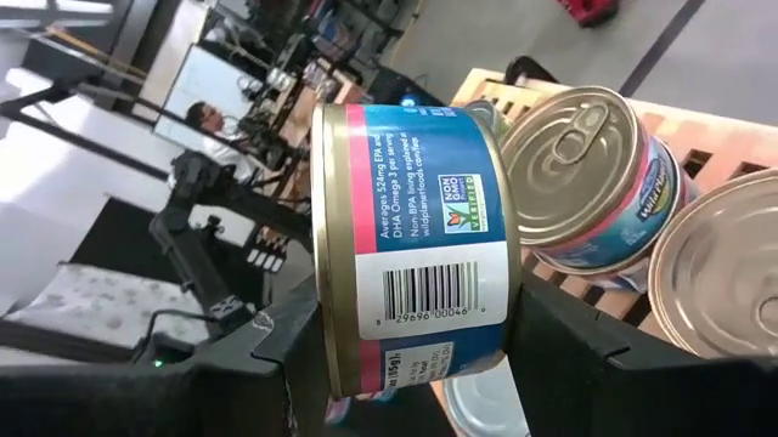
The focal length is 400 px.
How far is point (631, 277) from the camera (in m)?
0.194
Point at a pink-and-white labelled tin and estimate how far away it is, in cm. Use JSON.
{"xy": [418, 243], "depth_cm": 8.5}
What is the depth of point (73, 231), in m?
3.454
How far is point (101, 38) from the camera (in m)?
3.601
